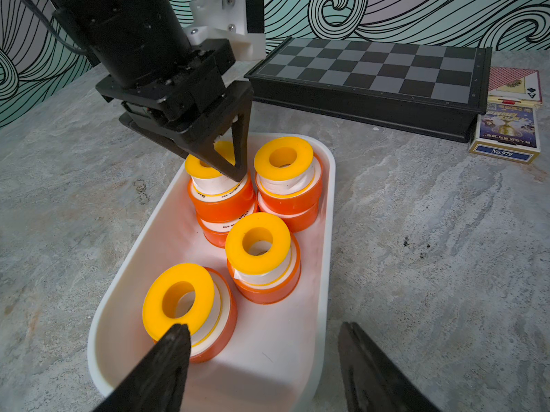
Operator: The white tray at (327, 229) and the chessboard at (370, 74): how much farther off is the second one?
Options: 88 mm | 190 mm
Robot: 190 mm
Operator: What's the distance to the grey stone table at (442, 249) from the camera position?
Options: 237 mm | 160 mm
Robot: 237 mm
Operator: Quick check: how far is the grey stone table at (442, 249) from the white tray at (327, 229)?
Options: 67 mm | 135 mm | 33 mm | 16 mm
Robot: 135 mm
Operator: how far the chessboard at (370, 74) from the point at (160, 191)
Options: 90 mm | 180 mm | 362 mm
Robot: 362 mm
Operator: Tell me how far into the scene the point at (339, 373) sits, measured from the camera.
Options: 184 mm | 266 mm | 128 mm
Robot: 184 mm
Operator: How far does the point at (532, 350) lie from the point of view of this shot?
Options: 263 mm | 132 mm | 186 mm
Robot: 186 mm
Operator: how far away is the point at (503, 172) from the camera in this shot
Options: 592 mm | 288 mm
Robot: 288 mm
